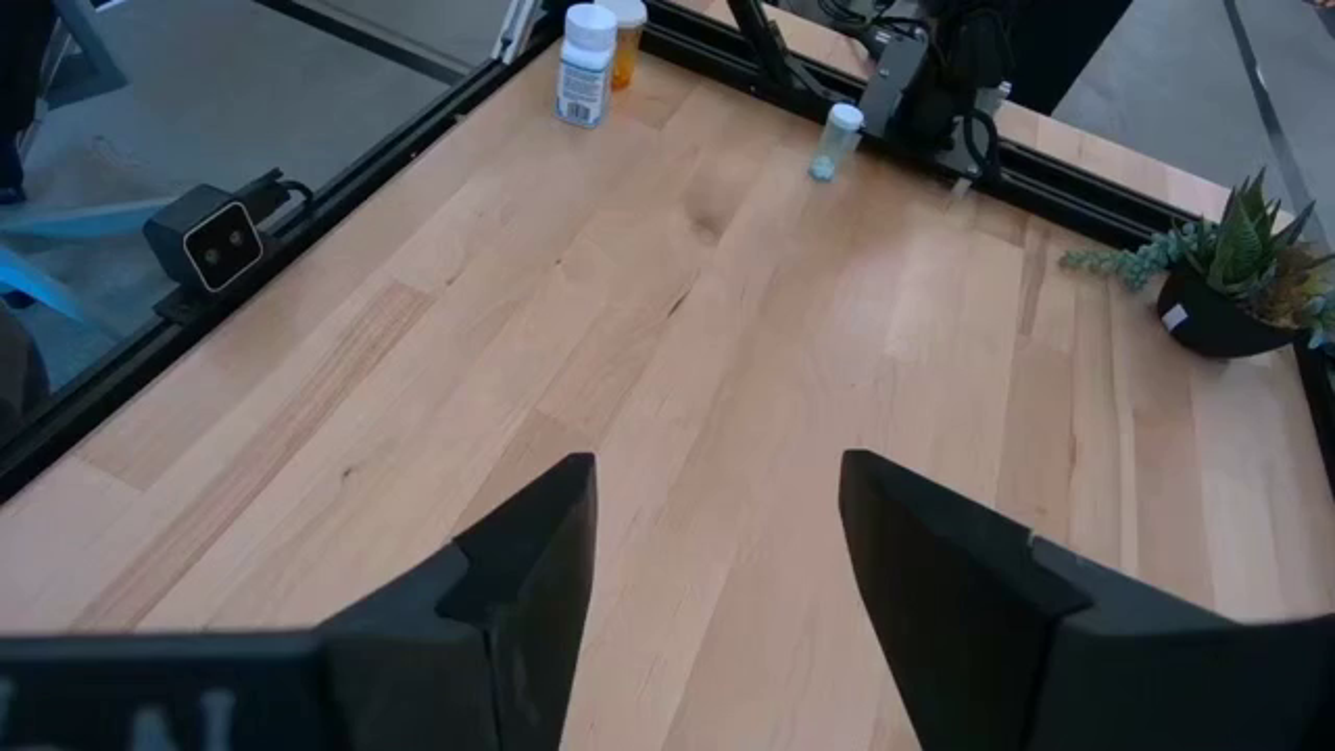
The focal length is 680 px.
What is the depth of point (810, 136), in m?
0.633
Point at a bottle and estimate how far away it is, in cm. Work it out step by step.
Position in the image: (841, 134)
Edges: (824, 180), (850, 107)
Size in pixels = √((850 − 824)² + (180 − 107)²) = 77 px
True size ≈ 6.3 cm
Depth = focal length × true size / size in pixels = 680 × 6.3 / 77 = 55.6 cm
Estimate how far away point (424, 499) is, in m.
0.359
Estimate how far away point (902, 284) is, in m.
0.533
